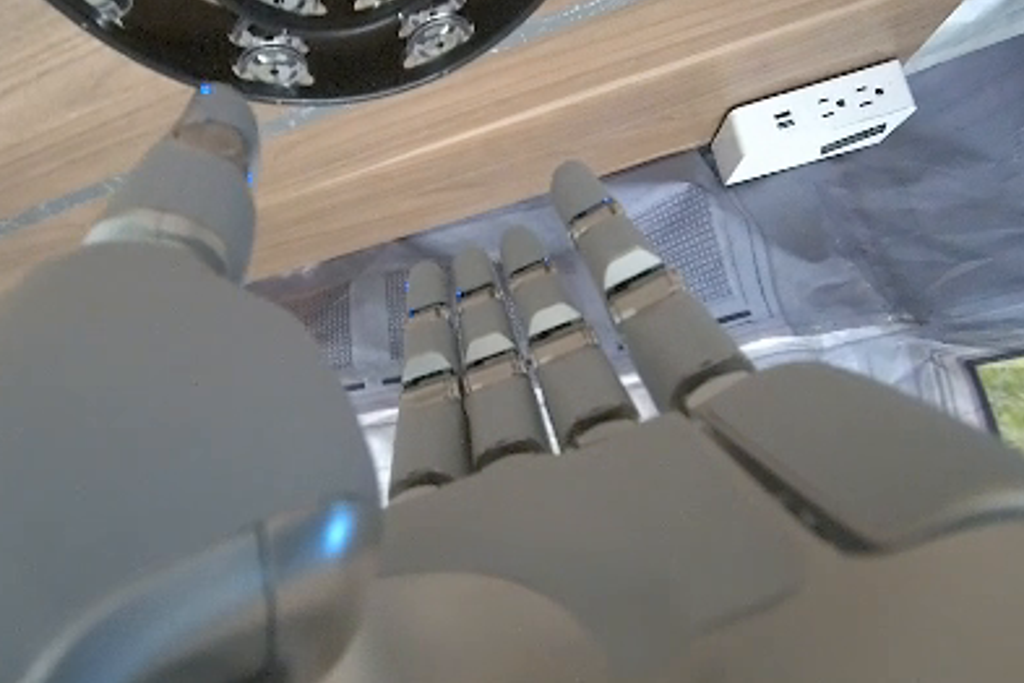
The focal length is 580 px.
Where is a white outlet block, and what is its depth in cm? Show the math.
Pixel: (832, 118)
Edge pixels: (802, 90), (822, 157)
Size in pixels = sqrt((822 - 802)^2 + (157 - 90)^2) = 70 px
Real size ≈ 6.5 cm
Depth = focal length * real size / size in pixels = 580 * 6.5 / 70 = 53.9 cm
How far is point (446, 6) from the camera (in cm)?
29.1
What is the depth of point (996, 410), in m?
0.475
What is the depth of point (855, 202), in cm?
54.2
